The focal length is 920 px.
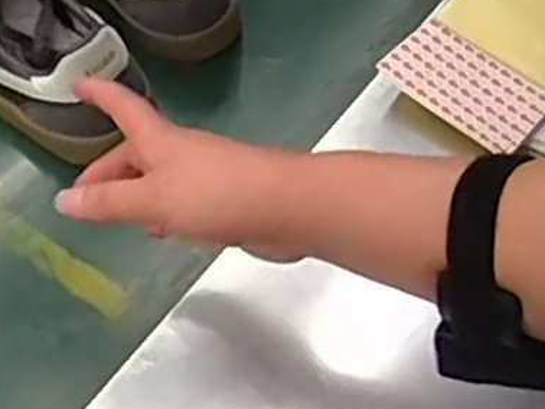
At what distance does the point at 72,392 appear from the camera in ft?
2.043

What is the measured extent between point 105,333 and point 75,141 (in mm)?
127

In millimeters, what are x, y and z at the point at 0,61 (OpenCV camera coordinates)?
(-170, -91, 600)

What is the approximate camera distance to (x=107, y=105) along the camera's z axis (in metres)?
0.465

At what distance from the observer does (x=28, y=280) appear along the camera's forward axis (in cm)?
61.6

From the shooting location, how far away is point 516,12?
2.000ft

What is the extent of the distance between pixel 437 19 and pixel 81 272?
283mm

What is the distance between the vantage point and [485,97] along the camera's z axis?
575 millimetres

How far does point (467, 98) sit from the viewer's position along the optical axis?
57.5 centimetres

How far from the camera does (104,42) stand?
0.579 metres

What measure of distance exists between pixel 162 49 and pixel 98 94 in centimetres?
21.6

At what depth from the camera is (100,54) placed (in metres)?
0.572

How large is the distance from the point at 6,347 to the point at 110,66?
0.191m

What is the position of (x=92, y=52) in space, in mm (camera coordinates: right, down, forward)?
(-108, -93, 570)

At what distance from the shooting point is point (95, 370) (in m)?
0.627

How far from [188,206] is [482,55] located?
26.1 centimetres

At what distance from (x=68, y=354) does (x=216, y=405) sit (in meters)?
0.150

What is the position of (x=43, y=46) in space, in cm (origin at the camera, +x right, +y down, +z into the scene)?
(-14.7, -10.3, 61.6)
